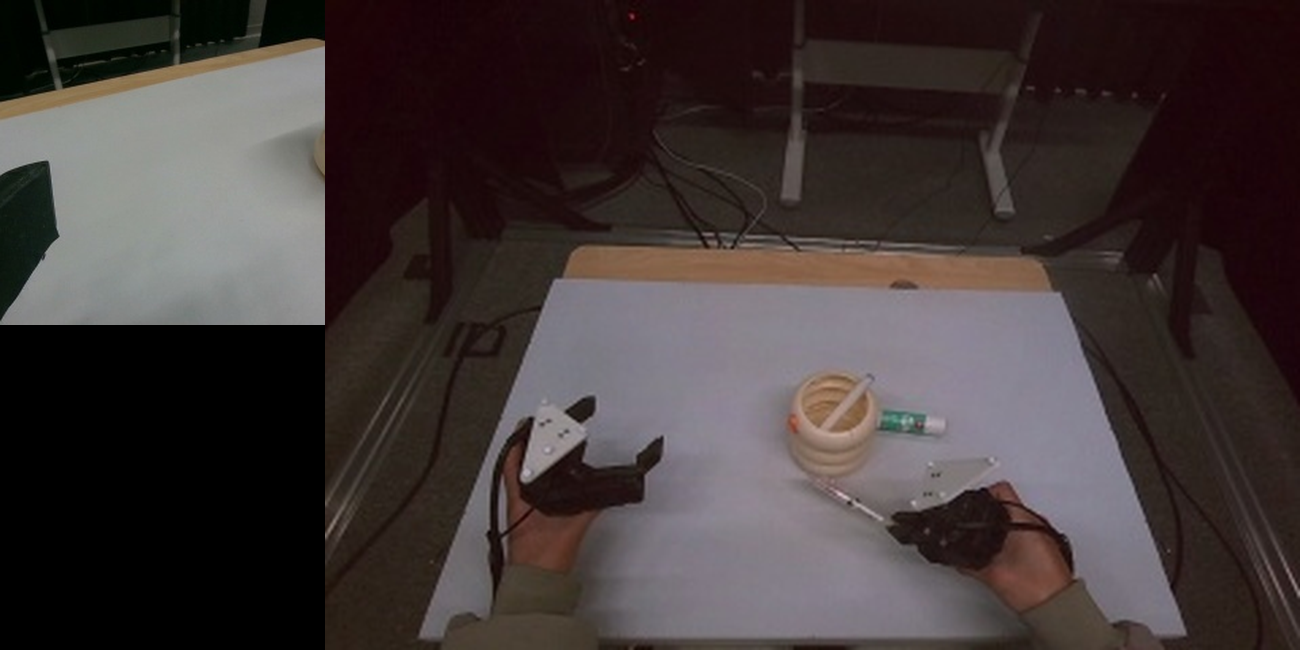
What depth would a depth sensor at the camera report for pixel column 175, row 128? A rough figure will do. Close to 34 cm.
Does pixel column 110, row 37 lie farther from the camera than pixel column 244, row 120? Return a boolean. true
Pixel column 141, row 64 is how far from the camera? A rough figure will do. It's about 217 cm away.
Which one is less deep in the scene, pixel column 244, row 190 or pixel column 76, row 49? Pixel column 244, row 190 is nearer.
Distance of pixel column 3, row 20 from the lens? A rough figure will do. Roughly 149 cm from the viewpoint.
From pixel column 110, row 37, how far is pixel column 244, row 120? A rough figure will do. I'd say 153 cm.
